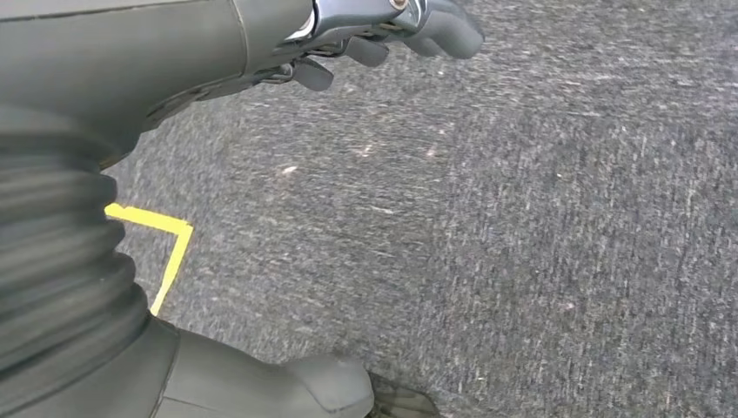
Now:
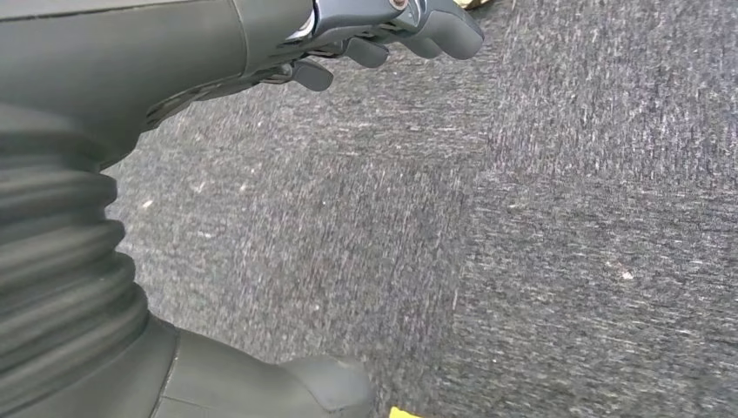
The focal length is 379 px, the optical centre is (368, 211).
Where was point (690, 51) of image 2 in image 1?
out of view
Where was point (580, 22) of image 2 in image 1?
out of view
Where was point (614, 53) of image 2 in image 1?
out of view
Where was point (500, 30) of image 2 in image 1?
out of view
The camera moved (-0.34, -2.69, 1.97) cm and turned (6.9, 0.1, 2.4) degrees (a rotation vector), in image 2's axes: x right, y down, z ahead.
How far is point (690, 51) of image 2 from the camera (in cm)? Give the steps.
Same point in image 1: out of view, so can't triangulate
Estimated depth ≈ 45.2 cm
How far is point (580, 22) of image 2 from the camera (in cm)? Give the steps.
Same point in image 1: out of view, so can't triangulate
Estimated depth ≈ 51.2 cm
